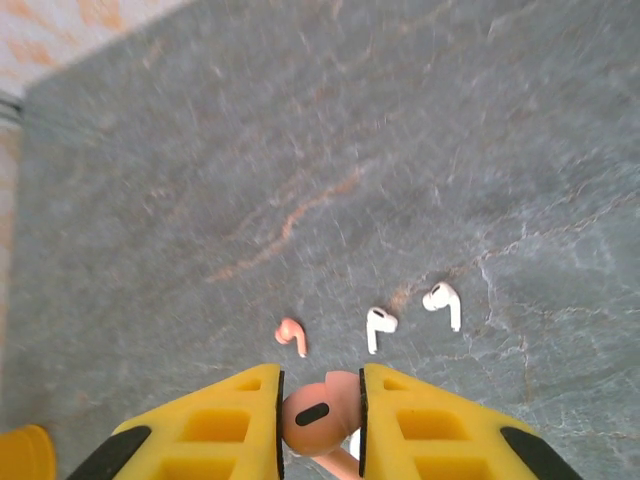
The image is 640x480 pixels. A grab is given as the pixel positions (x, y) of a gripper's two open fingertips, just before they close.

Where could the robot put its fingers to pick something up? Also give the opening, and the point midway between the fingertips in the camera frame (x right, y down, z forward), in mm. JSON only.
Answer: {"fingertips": [[443, 258], [447, 353]], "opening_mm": 64, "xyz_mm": [83, 47, 267]}

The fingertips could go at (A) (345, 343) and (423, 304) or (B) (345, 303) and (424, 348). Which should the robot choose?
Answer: B

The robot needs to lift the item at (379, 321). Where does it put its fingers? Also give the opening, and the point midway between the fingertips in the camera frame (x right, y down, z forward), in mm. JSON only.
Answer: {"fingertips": [[362, 284], [402, 360]], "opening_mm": 61, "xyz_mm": [42, 62, 285]}

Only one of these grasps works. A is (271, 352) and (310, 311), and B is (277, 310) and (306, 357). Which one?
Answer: A

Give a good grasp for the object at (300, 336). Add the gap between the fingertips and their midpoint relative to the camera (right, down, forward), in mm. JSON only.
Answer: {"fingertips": [[274, 352], [309, 313]], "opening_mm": 46, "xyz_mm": [-26, 78, 318]}

